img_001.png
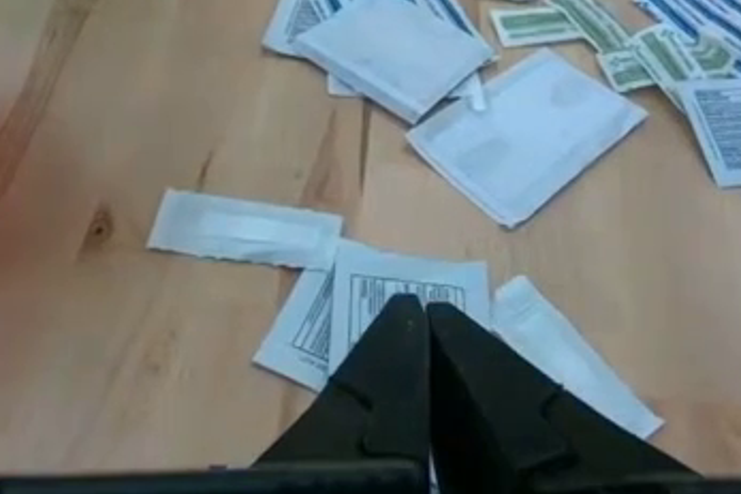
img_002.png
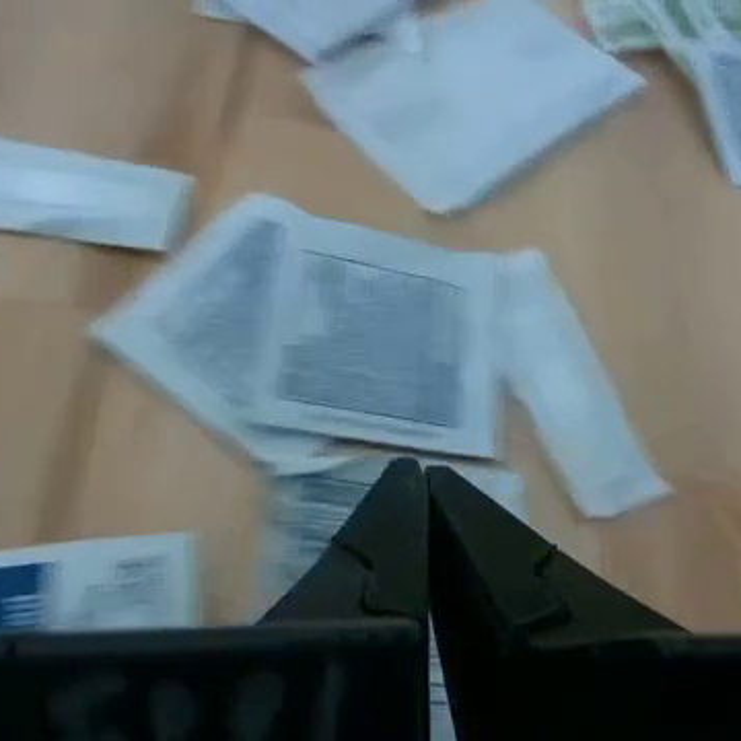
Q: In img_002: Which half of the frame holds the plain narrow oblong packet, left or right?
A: Right.
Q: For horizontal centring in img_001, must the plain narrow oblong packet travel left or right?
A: Right.
